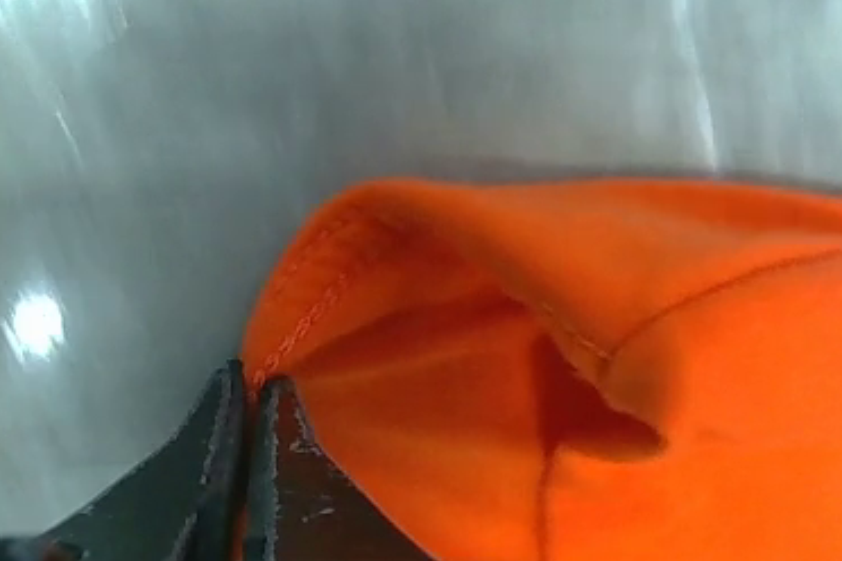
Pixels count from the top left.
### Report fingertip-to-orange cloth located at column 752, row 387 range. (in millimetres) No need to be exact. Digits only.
81

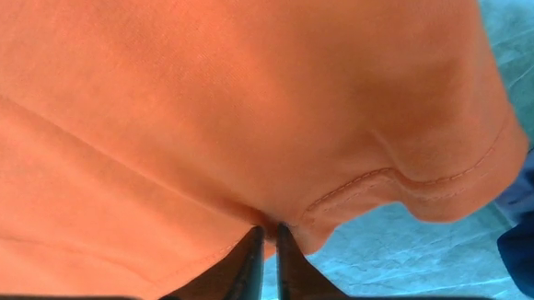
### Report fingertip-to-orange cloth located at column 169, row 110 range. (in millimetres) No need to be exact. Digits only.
66

